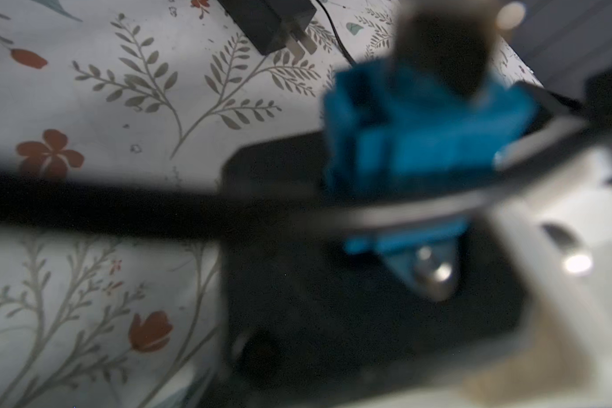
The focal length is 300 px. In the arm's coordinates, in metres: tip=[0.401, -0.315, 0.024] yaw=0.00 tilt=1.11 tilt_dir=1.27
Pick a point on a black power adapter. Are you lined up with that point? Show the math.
Black power adapter: pixel (261, 9)
Going straight down, the gripper lands at: (278, 343)
Gap right in the image ≈ -0.027 m
Gap up in the image ≈ 0.139 m
Image right, in the arm's axes = (cos(yaw), sin(yaw)) = (cos(0.00), sin(0.00)) = (1.000, 0.000)
Image up, in the arm's axes = (-sin(yaw), cos(yaw)) = (0.000, 1.000)
Move = gap right * image right + gap up * image up = -0.027 * (1.000, 0.000) + 0.139 * (0.000, 1.000) = (-0.027, 0.139) m
Target = tip + move = (0.401, -0.315) + (-0.027, 0.139) = (0.374, -0.176) m
Distance to move = sqrt((-0.027)^2 + 0.139^2) = 0.142 m
Lined up (within 0.02 m)? 0.142 >= 0.02, so no
